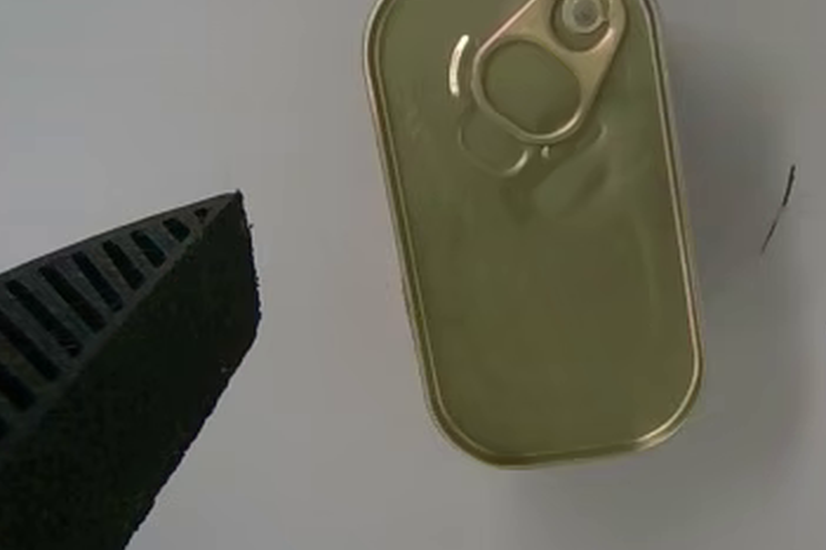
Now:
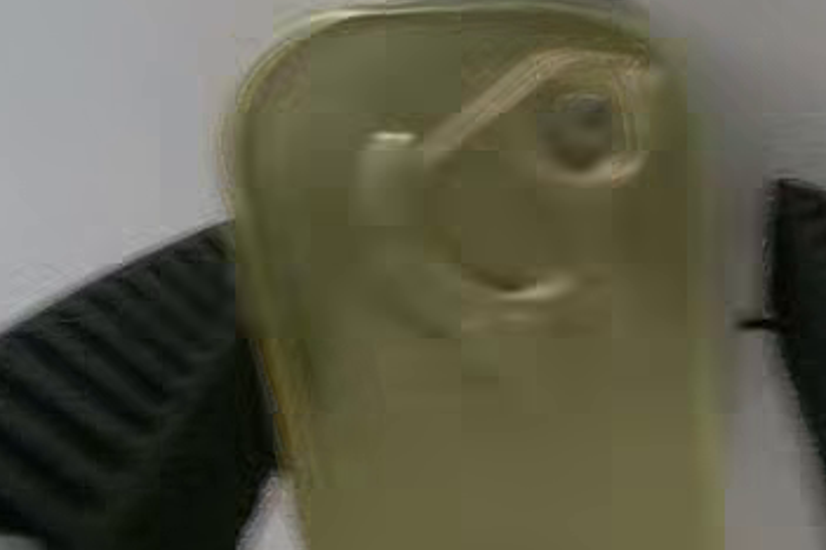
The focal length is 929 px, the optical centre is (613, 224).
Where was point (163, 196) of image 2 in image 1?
[312, 146]
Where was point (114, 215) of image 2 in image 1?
[275, 162]
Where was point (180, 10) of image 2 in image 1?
[333, 11]
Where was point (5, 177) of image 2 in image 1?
[198, 137]
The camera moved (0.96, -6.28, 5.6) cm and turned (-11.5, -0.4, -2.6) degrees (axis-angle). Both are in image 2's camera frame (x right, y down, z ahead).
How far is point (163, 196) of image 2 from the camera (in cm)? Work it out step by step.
Same point in image 1: (312, 146)
Lens distortion: small
With the camera's turn undone = (312, 146) rotated by (11.5, 0.4, 2.6) degrees = (316, -61)
Parallax in y = -61 - 196 = -257 px
Pixels from centre = -61 - 224 = -285 px
Depth = (focal length * move down - pixels from centre * move ahead) / parallax = (929 * (-6.28) - (-285) * 5.6) / (-257) = (-5834.12 - (-1596)) / (-257) = -4238.12 / (-257) = 16.5 cm
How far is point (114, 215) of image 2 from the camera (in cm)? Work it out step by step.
Same point in image 1: (275, 162)
Lens distortion: small
With the camera's turn undone = (275, 162) rotated by (11.5, 0.4, 2.6) degrees = (278, -46)
Parallax in y = -46 - 215 = -261 px
Pixels from centre = -46 - 224 = -270 px
Depth = (focal length * move down - pixels from centre * move ahead) / parallax = (929 * (-6.28) - (-270) * 5.6) / (-261) = (-5834.12 - (-1512)) / (-261) = -4322.12 / (-261) = 16.6 cm
